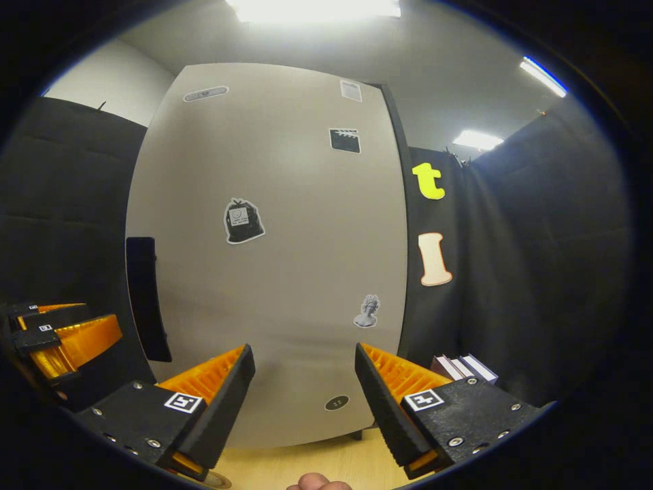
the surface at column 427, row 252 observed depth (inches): 38.5
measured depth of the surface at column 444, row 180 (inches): 44.4
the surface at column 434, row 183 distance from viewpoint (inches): 44.4
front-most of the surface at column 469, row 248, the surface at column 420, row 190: surface at column 469, row 248
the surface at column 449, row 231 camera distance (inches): 39.6
